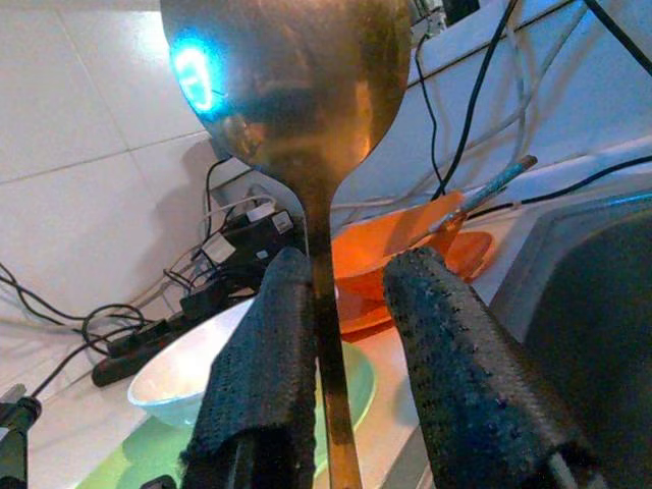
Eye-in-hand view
Q: Point column 363, row 132 is less than 4 cm from camera, true?
A: No
Q: Point column 69, row 338 is less than 30 cm from camera, true?
A: No
Q: Point column 208, row 408 is less than 4.8 cm from camera, true?
A: No
Q: Point column 303, row 283 is less than 6 cm from camera, true?
A: No
Q: Point column 159, row 241 is less than 190 cm from camera, true?
A: Yes
